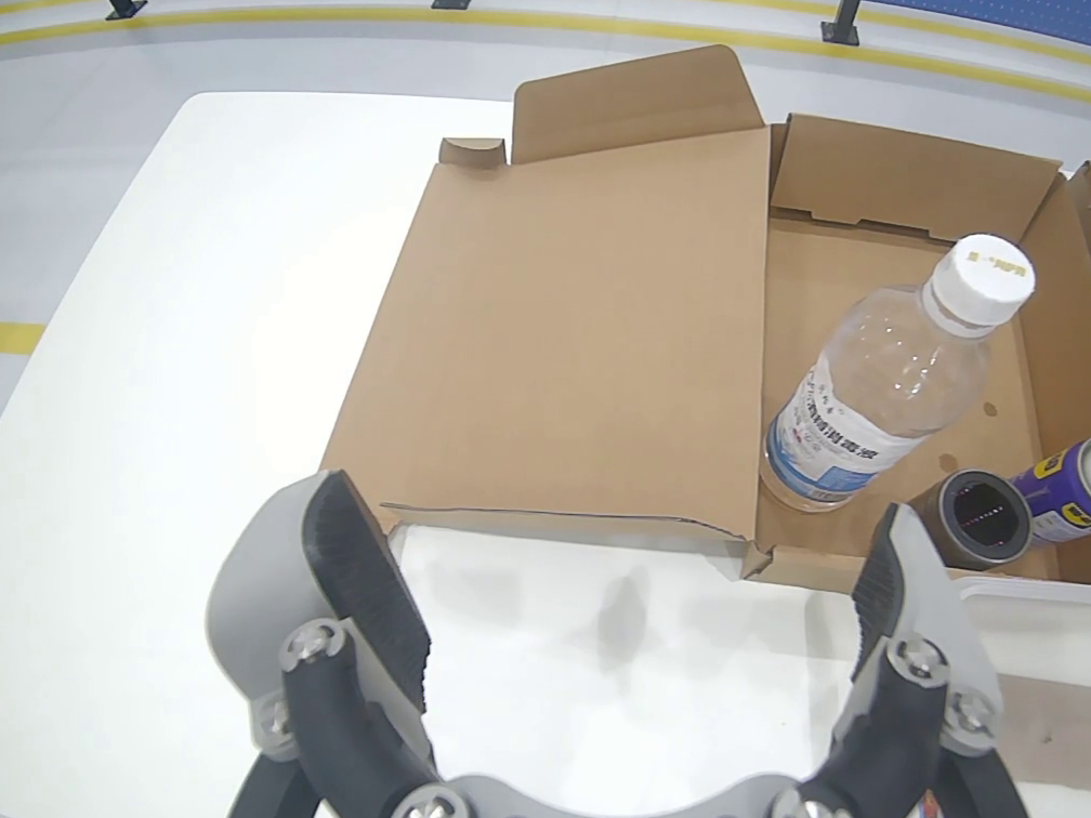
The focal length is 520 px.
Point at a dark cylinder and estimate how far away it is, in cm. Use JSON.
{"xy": [974, 516], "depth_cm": 27.2}
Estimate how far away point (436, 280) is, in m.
0.376
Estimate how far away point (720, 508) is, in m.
0.265
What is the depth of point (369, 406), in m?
0.342
